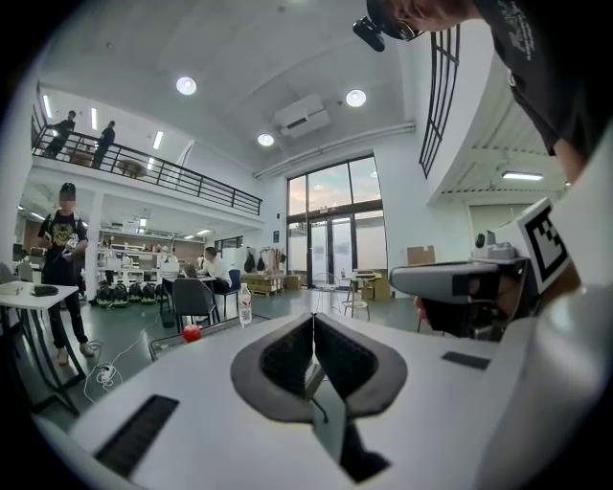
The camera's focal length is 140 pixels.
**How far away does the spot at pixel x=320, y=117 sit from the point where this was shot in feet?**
11.4ft

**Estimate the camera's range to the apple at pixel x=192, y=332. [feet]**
1.5ft

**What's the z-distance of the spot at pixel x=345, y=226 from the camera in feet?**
14.6ft

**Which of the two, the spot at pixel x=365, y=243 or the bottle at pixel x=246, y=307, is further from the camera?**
The spot at pixel x=365, y=243

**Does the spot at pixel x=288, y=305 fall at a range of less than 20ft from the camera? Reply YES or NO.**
YES

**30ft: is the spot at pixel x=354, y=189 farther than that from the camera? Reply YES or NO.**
NO

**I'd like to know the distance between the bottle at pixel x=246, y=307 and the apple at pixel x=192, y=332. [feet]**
1.0ft

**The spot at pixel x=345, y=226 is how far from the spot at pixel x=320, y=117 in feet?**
11.4ft

